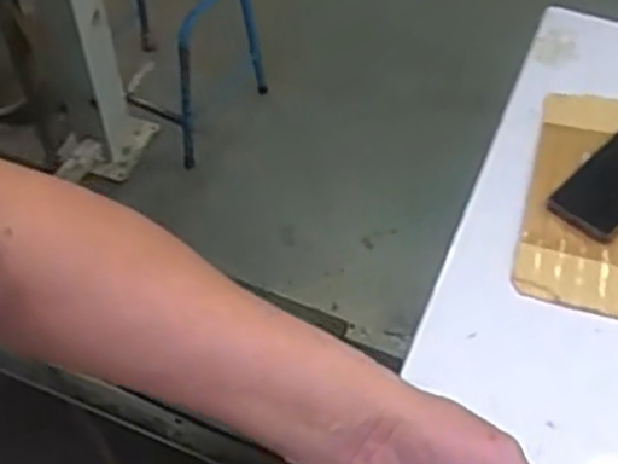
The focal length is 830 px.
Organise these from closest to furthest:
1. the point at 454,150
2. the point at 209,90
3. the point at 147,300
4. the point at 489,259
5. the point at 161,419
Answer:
the point at 147,300
the point at 489,259
the point at 161,419
the point at 454,150
the point at 209,90

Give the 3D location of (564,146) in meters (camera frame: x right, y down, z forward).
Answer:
(0.293, -0.098, 0.969)

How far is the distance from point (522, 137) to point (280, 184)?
117.8 cm

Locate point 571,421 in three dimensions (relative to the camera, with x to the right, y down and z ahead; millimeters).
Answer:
(236, 170, 764)

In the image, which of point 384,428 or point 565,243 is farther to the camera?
point 565,243

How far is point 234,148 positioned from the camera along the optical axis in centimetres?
216.0

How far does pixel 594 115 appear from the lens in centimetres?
99.3

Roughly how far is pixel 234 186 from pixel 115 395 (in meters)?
0.763

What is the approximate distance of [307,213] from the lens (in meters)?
2.071

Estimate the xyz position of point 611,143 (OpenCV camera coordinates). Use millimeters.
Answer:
(344, -101, 964)

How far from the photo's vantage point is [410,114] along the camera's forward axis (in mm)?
2109

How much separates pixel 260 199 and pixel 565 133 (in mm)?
1194

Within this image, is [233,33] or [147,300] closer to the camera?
[147,300]

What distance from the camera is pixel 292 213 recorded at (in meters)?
2.079

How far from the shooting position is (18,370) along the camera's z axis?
4.907 ft

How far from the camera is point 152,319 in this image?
40.6 centimetres

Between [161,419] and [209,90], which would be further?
[209,90]

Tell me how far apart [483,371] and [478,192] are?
8.36 inches

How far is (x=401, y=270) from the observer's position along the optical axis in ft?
6.393

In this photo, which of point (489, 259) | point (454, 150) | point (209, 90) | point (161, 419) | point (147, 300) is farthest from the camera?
point (209, 90)

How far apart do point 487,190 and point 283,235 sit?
116.6 cm

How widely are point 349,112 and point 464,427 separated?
5.820ft

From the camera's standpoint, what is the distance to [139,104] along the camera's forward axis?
2173 millimetres
